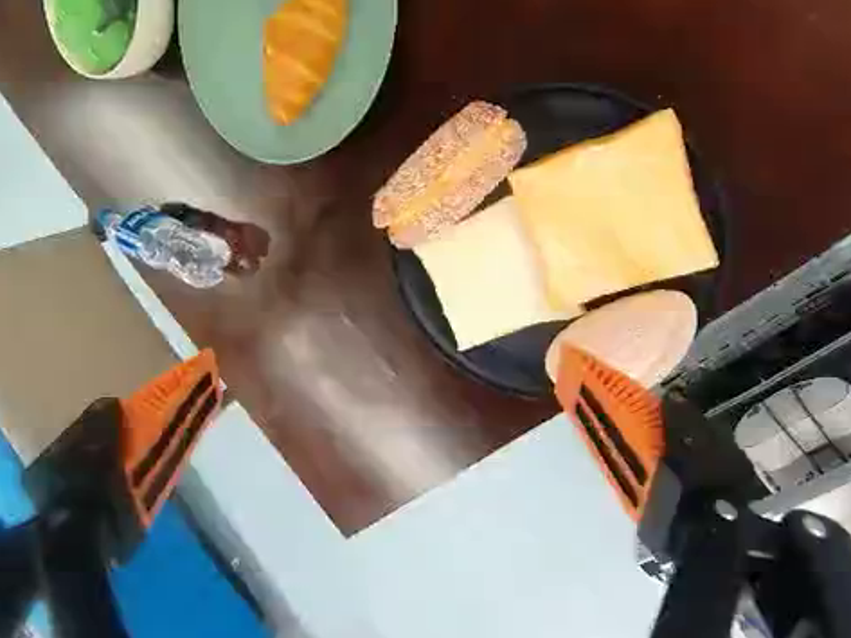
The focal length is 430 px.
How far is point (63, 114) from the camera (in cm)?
58.8
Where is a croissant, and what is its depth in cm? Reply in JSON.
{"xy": [304, 31], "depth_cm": 36.8}
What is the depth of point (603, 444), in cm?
14.7
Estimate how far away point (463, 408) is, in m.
0.43
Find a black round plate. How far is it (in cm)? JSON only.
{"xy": [560, 115], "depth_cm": 32.8}
